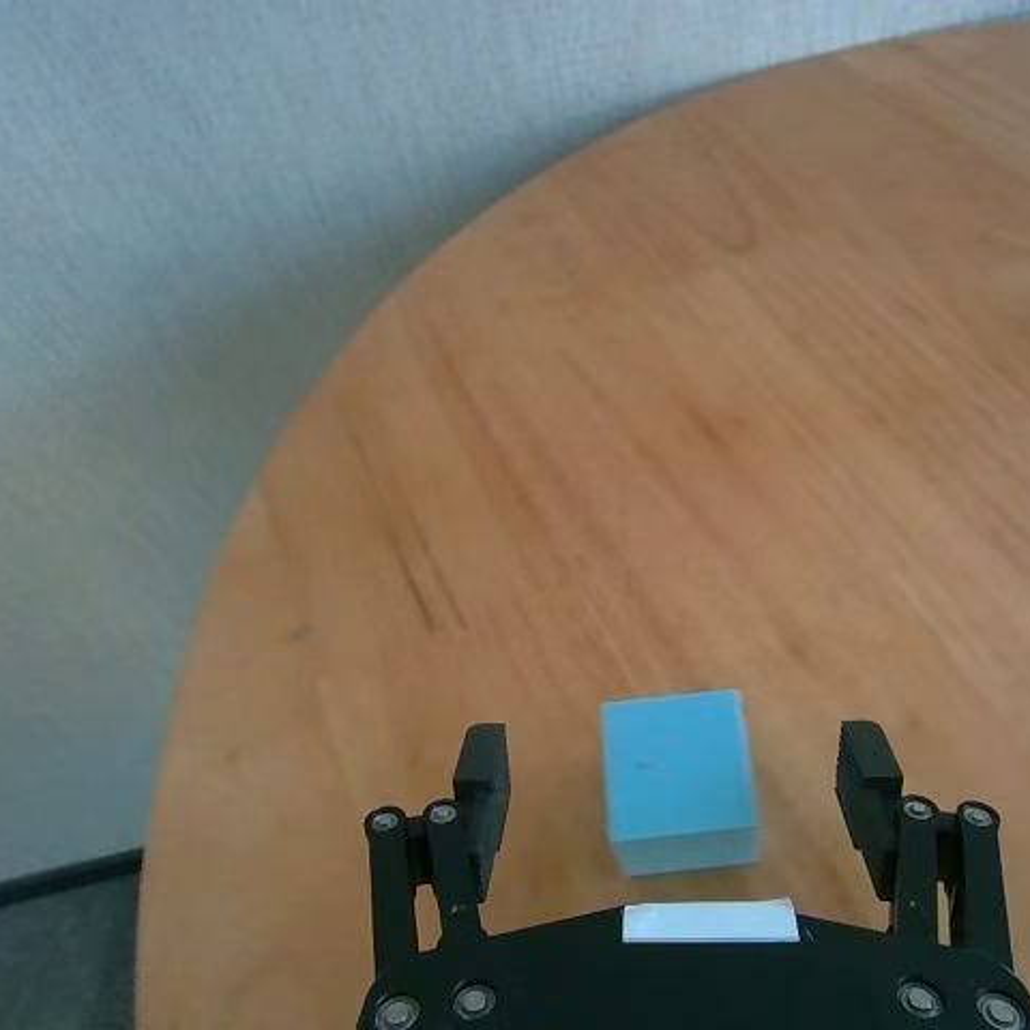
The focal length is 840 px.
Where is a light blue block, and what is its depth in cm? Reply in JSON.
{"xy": [677, 752], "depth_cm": 17.6}
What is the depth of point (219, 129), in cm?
36.7
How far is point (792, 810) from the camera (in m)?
0.20
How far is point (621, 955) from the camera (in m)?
0.11
